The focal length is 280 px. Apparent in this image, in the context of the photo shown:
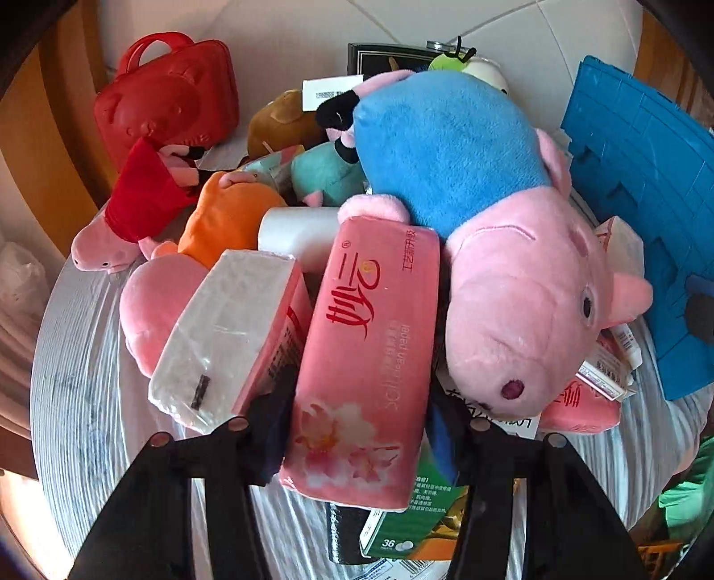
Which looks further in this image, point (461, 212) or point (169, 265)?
point (169, 265)

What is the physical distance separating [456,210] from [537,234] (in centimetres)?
3.4

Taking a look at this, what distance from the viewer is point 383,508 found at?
0.075m

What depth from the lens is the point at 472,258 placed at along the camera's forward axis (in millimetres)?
91

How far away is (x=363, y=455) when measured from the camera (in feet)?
0.266

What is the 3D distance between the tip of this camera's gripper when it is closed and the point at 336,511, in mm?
95

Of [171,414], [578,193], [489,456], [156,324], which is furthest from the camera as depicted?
[578,193]

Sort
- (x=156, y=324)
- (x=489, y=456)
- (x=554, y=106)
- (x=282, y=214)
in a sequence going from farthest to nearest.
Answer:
(x=554, y=106)
(x=282, y=214)
(x=156, y=324)
(x=489, y=456)

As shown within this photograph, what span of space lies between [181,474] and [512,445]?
0.100 m

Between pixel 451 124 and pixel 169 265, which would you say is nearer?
pixel 451 124

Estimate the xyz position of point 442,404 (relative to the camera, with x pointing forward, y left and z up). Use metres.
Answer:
(0.088, -0.030, -0.036)

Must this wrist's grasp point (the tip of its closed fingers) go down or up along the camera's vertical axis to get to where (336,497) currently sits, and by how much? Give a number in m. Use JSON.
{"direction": "down", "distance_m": 0.031}

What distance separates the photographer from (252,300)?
114mm

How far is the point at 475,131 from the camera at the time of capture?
0.086 metres

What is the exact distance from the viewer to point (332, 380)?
3.55 inches

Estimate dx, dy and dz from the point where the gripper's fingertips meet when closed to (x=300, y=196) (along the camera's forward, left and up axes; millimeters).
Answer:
(91, 48, 126)

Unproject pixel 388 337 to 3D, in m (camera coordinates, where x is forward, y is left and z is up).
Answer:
(0.096, -0.011, -0.012)

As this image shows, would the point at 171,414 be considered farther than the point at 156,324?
No

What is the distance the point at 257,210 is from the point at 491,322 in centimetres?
17.3

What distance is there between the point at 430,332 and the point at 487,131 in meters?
0.084

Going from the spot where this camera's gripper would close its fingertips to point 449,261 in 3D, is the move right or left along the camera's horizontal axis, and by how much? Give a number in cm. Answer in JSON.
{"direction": "right", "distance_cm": 3.9}

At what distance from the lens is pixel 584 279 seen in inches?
2.89

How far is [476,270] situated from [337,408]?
0.066 m

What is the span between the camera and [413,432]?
0.086 metres

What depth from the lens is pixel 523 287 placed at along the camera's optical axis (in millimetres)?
74

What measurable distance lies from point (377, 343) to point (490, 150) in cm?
8.7

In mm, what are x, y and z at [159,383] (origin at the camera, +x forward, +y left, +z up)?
(91, 84, -35)
